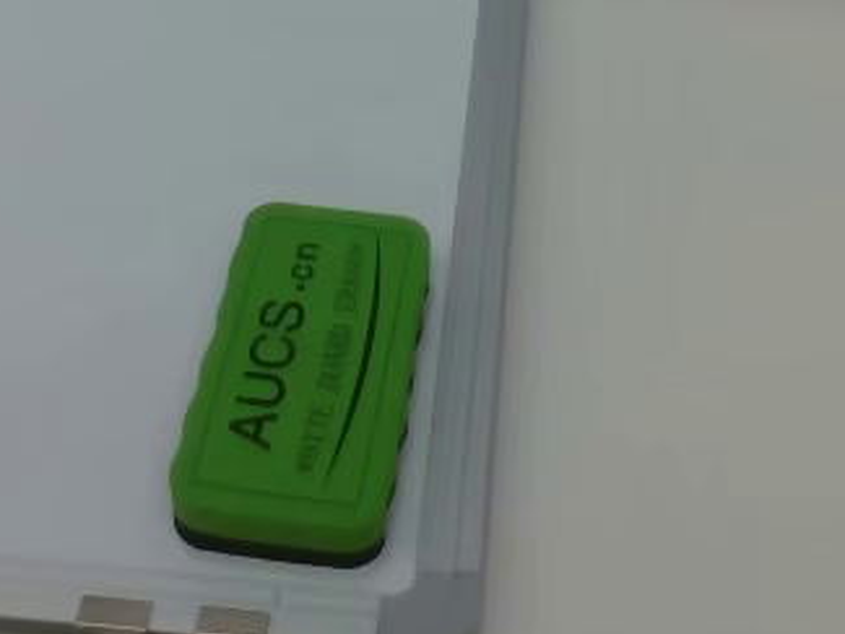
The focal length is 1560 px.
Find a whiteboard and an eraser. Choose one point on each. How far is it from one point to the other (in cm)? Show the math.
Whiteboard: at (32, 175), depth ≈ 51.9 cm
Eraser: at (305, 383), depth ≈ 43.5 cm
Difference across the image ≈ 11.0 cm
Depth difference = 51.9 − 43.5 = 8.4 cm
Distance = √(difference across the image² + depth difference²) = √(11.0² + 8.4²) = 13.8 cm
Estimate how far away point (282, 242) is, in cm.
47.4
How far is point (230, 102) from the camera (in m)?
0.54
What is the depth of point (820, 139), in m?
0.54
